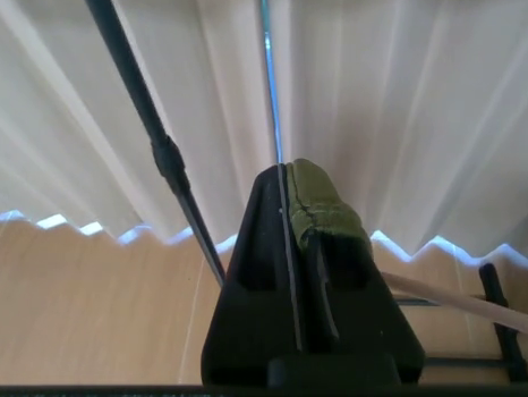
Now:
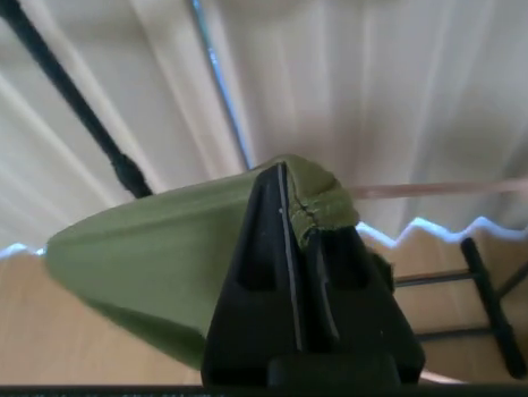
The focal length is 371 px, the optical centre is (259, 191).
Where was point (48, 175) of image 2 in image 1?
[63, 144]
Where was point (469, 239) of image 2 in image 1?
[489, 265]
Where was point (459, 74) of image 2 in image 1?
[525, 95]
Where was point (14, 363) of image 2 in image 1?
[3, 332]
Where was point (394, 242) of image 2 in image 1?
[410, 257]
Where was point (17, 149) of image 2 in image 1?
[35, 112]
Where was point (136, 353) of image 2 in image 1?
[131, 338]
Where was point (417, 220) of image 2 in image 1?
[437, 239]
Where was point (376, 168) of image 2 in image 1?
[411, 181]
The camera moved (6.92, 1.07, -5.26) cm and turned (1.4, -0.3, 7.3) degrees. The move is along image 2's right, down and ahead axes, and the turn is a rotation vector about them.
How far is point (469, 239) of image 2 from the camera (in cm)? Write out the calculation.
Same point in image 1: (489, 265)
Lens distortion: small
Without the rotation = (489, 265) rotated by (-1.4, 0.3, -7.3) degrees = (501, 244)
Parallax in x = 501 - 469 = 32 px
Pixels from centre = 501 - 259 = 242 px
Depth = (focal length * move right - pixels from centre * move ahead) / parallax = (371 * 6.92 - 242 * (-5.26)) / 32 = (2567.32 - (-1272.92)) / 32 = 3840.24 / 32 = 120.0 cm
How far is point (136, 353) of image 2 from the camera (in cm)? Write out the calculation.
Same point in image 1: (131, 338)
Lens distortion: small
Without the rotation = (131, 338) rotated by (-1.4, 0.3, -7.3) degrees = (152, 363)
Parallax in x = 152 - 136 = 16 px
Pixels from centre = 152 - 259 = -107 px
Depth = (focal length * move right - pixels from centre * move ahead) / parallax = (371 * 6.92 - (-107) * (-5.26)) / 16 = (2567.32 - 562.82) / 16 = 2004.5 / 16 = 125.3 cm
